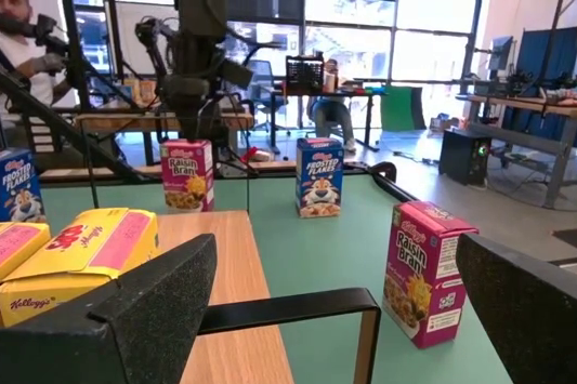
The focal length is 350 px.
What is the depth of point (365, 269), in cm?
46.3
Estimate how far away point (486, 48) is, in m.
4.68
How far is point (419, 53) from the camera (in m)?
4.61
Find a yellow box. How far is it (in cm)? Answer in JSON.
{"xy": [105, 243], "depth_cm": 15.5}
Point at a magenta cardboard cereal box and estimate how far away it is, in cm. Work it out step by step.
Location: (185, 156)
Opposite edges: (162, 176), (212, 174)
Apparent size = sqrt((212 - 162)^2 + (176 - 174)^2) = 50 px
Real size ≈ 8.3 cm
Depth = focal length * real size / apparent size = 350 * 8.3 / 50 = 58.1 cm
